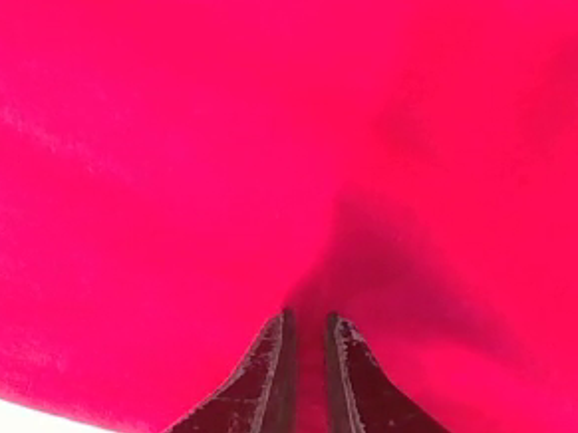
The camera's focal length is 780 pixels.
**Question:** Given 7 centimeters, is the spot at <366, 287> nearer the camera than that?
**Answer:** Nope.

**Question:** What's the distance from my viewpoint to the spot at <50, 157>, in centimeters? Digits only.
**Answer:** 14.4

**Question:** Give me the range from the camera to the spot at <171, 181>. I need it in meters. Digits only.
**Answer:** 0.144

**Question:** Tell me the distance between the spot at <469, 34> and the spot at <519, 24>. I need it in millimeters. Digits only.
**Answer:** 9

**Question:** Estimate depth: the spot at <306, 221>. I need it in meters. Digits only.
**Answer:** 0.145

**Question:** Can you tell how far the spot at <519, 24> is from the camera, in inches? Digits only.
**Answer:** 5.3

